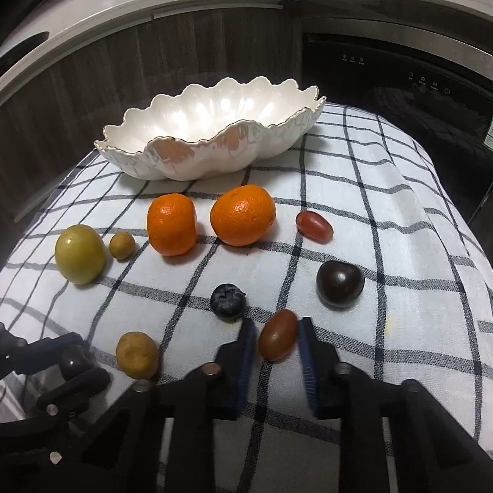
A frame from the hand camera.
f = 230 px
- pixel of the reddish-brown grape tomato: column 278, row 335
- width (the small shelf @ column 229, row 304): Not found
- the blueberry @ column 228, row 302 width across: 2.2 centimeters
